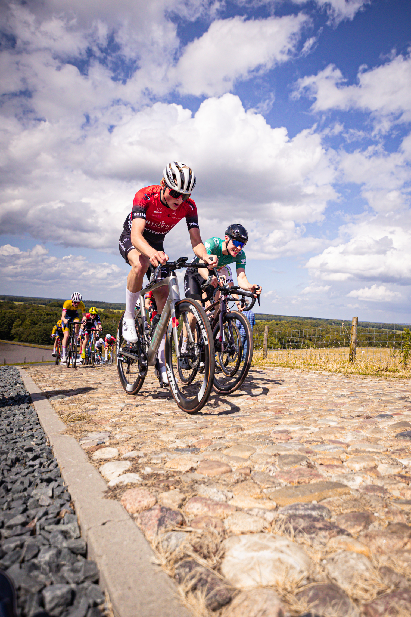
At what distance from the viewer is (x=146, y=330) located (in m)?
5.10

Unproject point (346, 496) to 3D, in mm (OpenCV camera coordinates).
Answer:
(779, 1034, 1941)

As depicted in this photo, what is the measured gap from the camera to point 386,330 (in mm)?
13694

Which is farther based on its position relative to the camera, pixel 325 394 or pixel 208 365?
pixel 325 394

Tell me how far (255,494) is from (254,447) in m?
0.91

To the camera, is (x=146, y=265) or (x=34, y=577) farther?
(x=146, y=265)

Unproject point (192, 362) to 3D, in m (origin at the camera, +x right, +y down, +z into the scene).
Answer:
(-0.14, 0.64, 4.28)

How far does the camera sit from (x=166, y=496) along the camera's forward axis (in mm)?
1981

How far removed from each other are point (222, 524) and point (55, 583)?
714 mm

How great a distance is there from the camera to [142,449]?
288 centimetres

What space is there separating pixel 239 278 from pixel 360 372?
5.74 meters

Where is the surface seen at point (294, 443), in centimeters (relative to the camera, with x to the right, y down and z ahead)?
(74, 113, 297)

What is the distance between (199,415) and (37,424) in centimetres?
168

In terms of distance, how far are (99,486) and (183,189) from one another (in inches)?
138

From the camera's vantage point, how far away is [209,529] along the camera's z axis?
1638 mm

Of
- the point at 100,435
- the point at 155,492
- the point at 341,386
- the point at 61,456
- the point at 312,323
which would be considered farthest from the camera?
the point at 312,323

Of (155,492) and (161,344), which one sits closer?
(155,492)

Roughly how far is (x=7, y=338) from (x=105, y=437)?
49.2 m

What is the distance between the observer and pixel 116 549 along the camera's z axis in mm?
1474

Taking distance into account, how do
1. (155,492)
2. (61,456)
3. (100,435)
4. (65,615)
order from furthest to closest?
(100,435), (61,456), (155,492), (65,615)

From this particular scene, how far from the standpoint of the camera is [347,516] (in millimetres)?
1711

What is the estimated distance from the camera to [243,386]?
21.6 ft

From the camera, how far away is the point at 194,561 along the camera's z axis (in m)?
1.41
